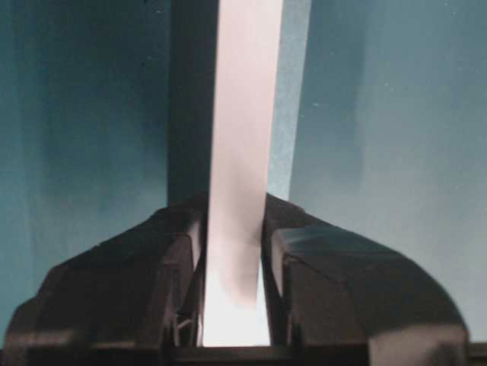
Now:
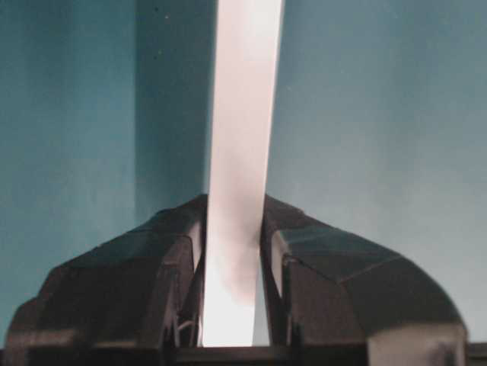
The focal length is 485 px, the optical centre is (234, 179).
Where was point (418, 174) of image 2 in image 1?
[484, 201]
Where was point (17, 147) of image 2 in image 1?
out of view
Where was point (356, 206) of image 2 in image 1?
[402, 243]
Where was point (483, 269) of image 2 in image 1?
out of view
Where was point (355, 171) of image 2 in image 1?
[402, 198]
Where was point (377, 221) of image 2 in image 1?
[430, 262]
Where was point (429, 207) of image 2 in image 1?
out of view
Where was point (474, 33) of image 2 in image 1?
out of view
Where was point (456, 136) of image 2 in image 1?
out of view
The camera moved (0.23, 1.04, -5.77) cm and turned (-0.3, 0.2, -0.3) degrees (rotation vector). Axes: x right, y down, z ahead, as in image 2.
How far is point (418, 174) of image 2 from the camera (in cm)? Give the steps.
In image 1: (484, 201)
Lens distortion: small
Without the rotation = (484, 201) rotated by (0.3, -0.2, 0.3) degrees = (482, 200)
Disparity in x = 482 - 418 = 64 px
Pixels from centre = 482 - 234 = 248 px
Depth = (focal length * move right - pixels from centre * move ahead) / disparity = (485 * 0.23 - 248 * (-5.77)) / 64 = (111.55 - (-1430.96)) / 64 = 1542.51 / 64 = 24.1 cm
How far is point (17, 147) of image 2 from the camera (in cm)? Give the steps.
In image 1: out of view, so can't triangulate
Depth ~ 22.4 cm
